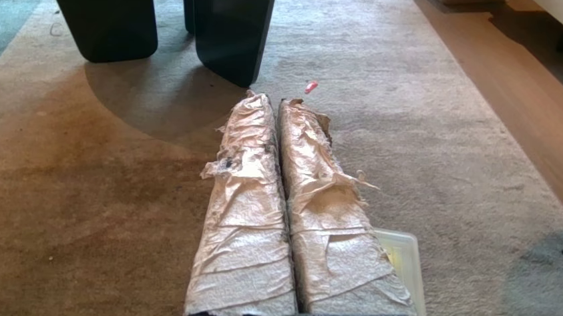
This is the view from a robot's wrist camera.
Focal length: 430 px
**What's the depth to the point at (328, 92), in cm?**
~131.7 cm.

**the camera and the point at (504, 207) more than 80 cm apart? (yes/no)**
Yes.

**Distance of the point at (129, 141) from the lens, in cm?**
~108.5 cm.

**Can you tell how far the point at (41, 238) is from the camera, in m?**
~0.859 m.

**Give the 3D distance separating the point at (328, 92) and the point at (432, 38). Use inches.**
~22.6 in.

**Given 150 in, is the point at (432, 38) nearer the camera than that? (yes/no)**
Yes.

